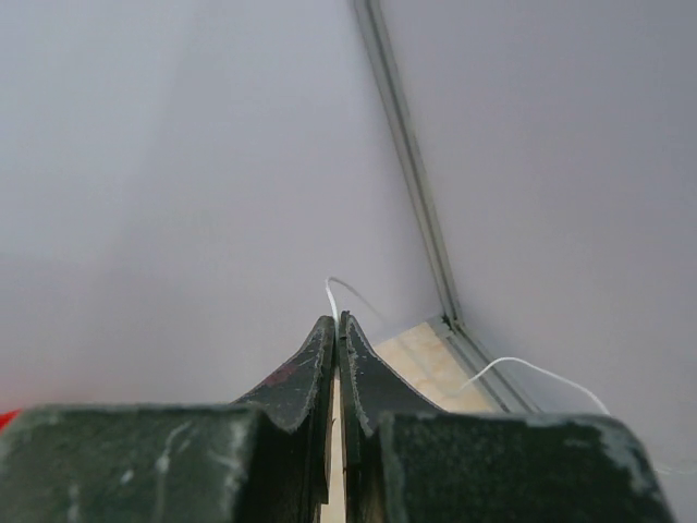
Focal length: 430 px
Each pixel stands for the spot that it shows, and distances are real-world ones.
Q: distance between the point at (313, 62) and the point at (400, 379)? Tell me briefly.
Answer: I get 680 mm.
What distance separates the point at (636, 132) from the point at (317, 309)? Tell me briefly.
Answer: Estimated: 665 mm.
If you measured from the camera, how much farther would the point at (672, 163) be than the point at (147, 429)? Tell me briefly.
Answer: Around 241 mm, I think.
Kindly provide the distance between the point at (295, 330) and the point at (147, 429). Tell me briefly.
Answer: Approximately 862 mm.
Work out whether the point at (400, 379) or the point at (636, 132) is the more distant one. Tell me briefly.
Answer: The point at (636, 132), by depth.
the depth at the point at (313, 62)? Tell me briefly.
Answer: About 674 mm from the camera.
